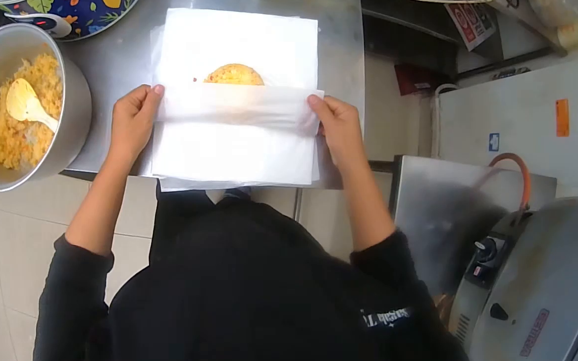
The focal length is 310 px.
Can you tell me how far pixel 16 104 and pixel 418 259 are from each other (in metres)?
0.867

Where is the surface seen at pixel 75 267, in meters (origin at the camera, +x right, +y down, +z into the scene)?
(-0.265, 0.120, 0.310)

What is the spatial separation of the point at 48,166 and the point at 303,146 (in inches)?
15.72

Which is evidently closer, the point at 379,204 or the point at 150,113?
the point at 150,113

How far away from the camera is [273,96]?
1.385ft

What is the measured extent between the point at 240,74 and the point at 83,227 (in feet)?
0.962

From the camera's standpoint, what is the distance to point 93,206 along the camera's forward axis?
0.322 meters

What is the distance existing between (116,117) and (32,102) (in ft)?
0.586

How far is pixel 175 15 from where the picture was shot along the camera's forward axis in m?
0.407

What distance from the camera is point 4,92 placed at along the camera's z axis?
330 mm

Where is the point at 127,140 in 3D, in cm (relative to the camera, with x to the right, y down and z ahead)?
(-20.4, -5.0, 34.5)

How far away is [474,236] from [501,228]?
107mm

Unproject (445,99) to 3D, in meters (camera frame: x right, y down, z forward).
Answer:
(0.801, -0.370, 1.339)

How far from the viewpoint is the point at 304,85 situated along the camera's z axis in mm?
465

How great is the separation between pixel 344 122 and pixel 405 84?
132.6cm

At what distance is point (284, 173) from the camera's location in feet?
1.568

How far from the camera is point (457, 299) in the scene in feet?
1.788

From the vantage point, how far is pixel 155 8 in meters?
0.404

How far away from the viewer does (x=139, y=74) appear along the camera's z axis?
40.9 cm
